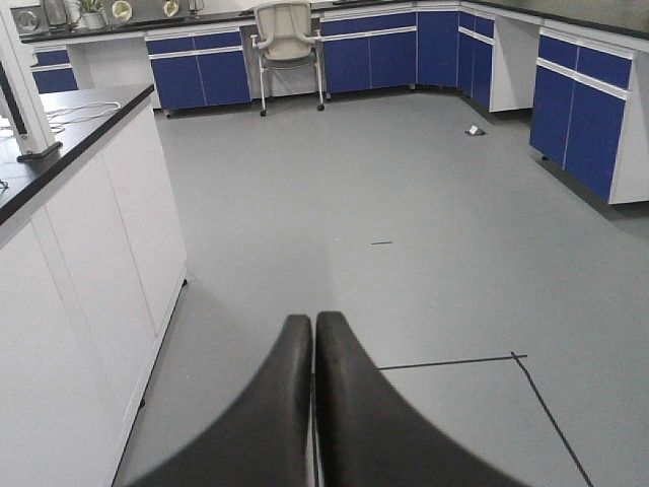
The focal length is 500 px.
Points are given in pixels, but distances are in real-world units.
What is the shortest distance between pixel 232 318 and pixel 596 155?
165.3cm

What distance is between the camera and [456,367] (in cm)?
146.3

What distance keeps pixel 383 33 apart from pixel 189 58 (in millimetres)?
1663

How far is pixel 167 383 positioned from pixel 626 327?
4.631ft

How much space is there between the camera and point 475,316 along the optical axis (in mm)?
1659

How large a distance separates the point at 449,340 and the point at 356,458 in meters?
1.601

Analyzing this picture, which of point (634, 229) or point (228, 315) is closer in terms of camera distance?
point (228, 315)

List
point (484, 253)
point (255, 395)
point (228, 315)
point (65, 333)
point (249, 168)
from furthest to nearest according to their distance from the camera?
point (249, 168) > point (484, 253) > point (228, 315) > point (65, 333) > point (255, 395)

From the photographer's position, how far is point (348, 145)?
10.971 ft

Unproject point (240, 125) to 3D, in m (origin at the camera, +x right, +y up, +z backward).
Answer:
(-0.591, 0.803, -4.073)

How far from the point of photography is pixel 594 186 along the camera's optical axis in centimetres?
218.1

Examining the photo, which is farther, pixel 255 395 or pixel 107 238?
pixel 107 238

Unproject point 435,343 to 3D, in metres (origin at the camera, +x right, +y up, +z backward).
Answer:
(0.383, -0.376, -1.560)

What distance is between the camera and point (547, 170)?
2.650 meters

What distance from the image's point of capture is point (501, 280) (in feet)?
5.974

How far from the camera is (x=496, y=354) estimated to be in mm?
1495

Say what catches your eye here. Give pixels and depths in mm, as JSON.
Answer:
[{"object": "chair", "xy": [290, 30], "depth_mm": 3994}]

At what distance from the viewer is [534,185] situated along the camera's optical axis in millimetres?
2510
